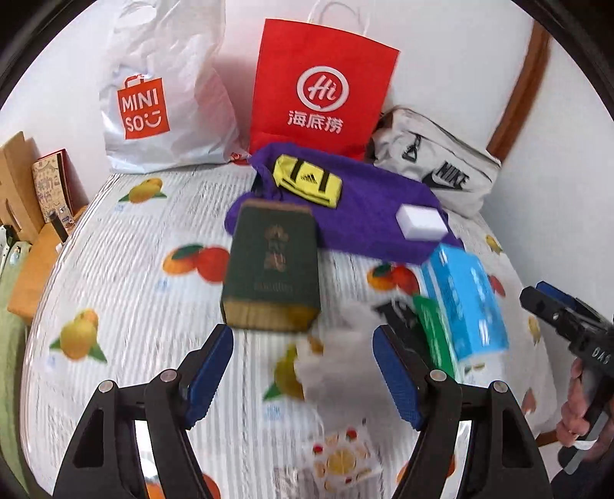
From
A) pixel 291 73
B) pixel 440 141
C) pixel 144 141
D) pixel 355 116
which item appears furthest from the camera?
pixel 440 141

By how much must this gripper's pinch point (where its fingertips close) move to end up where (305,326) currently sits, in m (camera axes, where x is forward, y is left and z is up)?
(0.080, -0.002, -0.019)

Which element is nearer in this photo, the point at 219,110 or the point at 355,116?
the point at 219,110

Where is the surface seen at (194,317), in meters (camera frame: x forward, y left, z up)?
(0.212, 0.107, -0.050)

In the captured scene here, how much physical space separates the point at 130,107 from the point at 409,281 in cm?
47.4

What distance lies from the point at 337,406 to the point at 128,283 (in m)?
0.253

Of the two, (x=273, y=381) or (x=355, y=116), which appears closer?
(x=273, y=381)

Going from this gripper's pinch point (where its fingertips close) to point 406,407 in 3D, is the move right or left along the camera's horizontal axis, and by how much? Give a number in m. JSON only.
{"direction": "right", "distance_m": 0.036}

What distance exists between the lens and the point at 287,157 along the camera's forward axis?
0.344 metres

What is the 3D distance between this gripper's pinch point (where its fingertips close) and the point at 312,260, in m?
0.086

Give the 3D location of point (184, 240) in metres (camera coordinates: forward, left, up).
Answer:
(0.264, 0.147, 0.033)

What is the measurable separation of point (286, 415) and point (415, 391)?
5.94 inches

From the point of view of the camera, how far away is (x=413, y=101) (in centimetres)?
42.8

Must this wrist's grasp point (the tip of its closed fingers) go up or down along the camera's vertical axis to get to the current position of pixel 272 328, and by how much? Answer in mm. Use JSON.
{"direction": "down", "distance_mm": 23}

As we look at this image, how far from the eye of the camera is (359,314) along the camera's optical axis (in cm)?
20.1

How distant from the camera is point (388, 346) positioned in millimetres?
91

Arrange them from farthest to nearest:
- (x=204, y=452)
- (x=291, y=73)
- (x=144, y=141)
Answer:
1. (x=291, y=73)
2. (x=144, y=141)
3. (x=204, y=452)

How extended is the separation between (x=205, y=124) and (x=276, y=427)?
0.392 meters

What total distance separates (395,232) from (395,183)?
14.2 centimetres

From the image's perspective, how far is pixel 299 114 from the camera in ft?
1.141

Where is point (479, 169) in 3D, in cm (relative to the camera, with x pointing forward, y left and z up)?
(40.4, -41.7, 22.8)

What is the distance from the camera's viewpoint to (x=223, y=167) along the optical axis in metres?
0.371

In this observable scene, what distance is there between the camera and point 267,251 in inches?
7.86

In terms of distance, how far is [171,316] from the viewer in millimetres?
206

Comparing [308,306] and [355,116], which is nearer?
[308,306]

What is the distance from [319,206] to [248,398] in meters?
0.271

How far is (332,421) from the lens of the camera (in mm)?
178
